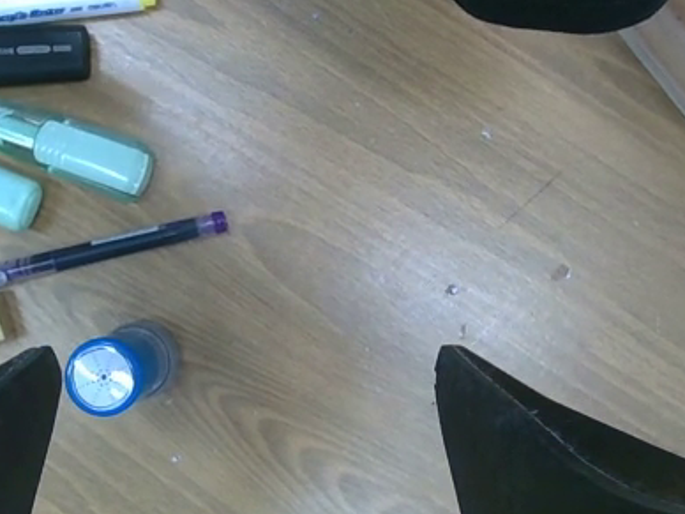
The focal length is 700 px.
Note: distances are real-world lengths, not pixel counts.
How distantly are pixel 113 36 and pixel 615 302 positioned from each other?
0.812 ft

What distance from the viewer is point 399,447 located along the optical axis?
0.30 meters

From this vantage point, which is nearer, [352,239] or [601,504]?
[601,504]

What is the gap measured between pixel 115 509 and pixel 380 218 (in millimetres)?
172

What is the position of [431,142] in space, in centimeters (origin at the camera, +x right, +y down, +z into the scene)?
(3.8, -4.9, 30.6)

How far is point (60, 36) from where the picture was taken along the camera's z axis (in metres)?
0.29

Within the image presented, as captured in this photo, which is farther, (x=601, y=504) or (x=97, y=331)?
(x=97, y=331)

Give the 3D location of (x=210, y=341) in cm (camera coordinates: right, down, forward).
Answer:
(-5.8, 3.7, 29.8)

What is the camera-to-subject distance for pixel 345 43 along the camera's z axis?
0.31m

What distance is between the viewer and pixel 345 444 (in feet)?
0.98

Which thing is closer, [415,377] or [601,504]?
[601,504]

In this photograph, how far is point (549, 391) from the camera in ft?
1.00

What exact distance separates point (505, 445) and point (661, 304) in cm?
22.8

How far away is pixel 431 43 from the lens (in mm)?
308

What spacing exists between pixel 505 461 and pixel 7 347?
0.25m

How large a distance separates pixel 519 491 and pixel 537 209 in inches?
8.65

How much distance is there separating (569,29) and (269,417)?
18.9cm

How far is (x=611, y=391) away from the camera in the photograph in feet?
1.00

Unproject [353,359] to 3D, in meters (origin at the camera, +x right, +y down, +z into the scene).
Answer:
(0.004, 0.044, 0.301)

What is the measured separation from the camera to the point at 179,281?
0.979ft

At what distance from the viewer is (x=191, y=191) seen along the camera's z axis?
0.30 meters
